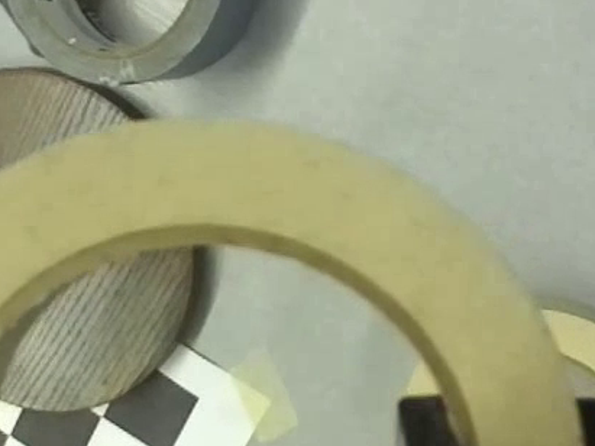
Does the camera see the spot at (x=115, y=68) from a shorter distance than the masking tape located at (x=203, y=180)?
No.

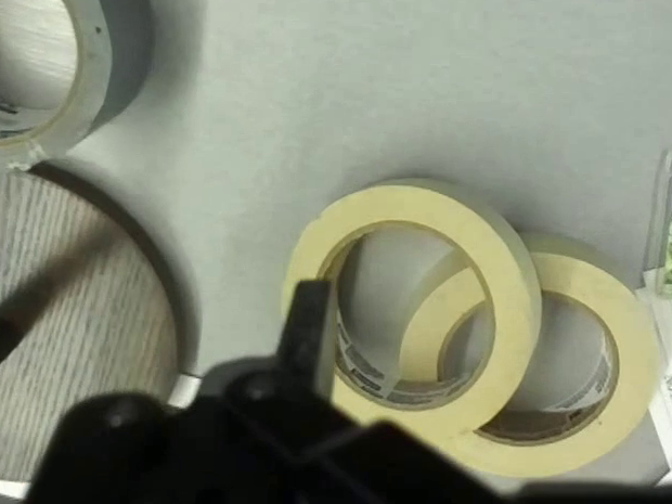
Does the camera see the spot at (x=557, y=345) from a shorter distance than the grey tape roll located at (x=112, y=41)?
No.

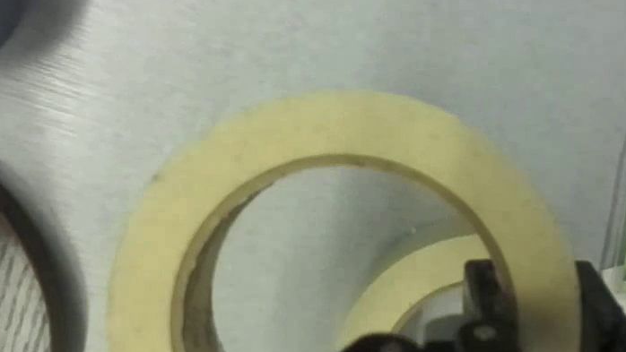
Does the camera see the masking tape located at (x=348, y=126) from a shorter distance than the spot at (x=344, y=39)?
Yes.

